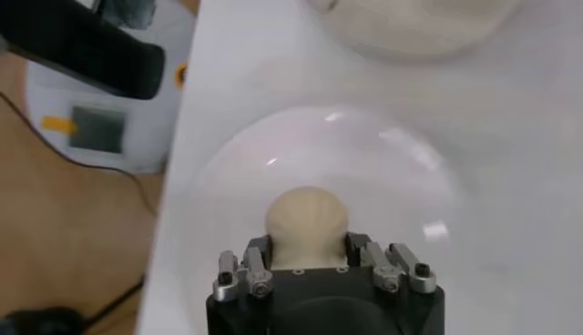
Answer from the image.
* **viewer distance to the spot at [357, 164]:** 33 centimeters.
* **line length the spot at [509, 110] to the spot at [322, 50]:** 22 centimeters.
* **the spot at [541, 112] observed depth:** 34 centimeters.
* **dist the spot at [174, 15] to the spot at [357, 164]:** 88 centimeters.
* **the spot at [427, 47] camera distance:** 32 centimeters.
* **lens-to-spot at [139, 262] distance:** 110 centimeters.
